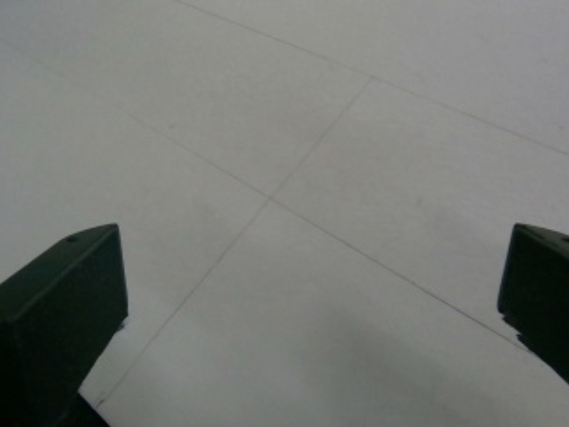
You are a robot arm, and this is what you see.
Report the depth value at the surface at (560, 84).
Roughly 0.199m
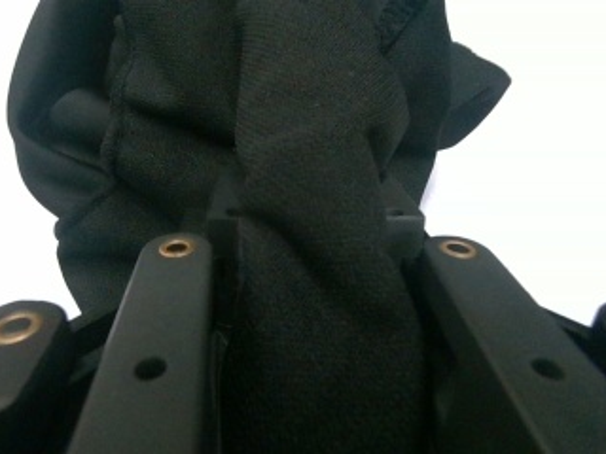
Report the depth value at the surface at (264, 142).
Roughly 0.082m
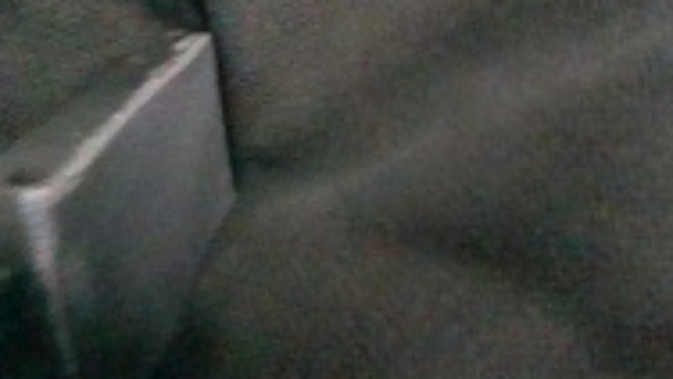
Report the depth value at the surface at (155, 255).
Roughly 0.089m
